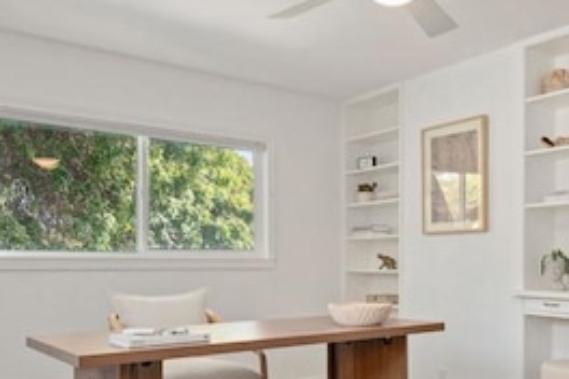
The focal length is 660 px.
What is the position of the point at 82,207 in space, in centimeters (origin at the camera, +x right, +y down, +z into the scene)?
(-131, 15, 471)

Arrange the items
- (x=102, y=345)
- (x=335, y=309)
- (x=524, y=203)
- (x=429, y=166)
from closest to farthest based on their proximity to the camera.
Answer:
(x=102, y=345)
(x=335, y=309)
(x=524, y=203)
(x=429, y=166)

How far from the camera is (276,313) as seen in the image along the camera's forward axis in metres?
5.27

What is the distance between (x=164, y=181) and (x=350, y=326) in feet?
8.06

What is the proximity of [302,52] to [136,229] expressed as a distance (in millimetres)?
1682

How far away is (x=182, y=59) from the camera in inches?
191

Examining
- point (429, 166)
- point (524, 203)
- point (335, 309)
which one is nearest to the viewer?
point (335, 309)

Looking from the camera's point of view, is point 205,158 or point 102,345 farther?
point 205,158

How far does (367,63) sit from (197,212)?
168cm

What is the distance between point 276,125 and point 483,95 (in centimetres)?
173

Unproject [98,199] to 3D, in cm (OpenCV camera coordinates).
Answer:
(-122, 9, 477)

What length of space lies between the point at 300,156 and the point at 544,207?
2.17m

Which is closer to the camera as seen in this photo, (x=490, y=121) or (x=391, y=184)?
(x=490, y=121)

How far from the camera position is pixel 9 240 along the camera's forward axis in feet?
14.6

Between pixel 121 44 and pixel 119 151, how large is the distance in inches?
29.0

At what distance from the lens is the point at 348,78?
5129 mm

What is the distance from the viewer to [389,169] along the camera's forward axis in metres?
5.37

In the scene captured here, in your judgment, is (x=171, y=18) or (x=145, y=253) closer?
(x=171, y=18)

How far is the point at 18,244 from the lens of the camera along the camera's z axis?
14.6ft

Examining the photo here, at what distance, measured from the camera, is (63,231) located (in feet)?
15.1

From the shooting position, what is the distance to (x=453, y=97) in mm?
4689

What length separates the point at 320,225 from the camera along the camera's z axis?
5571mm

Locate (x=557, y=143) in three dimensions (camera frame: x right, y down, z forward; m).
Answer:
(1.68, -0.29, 3.90)
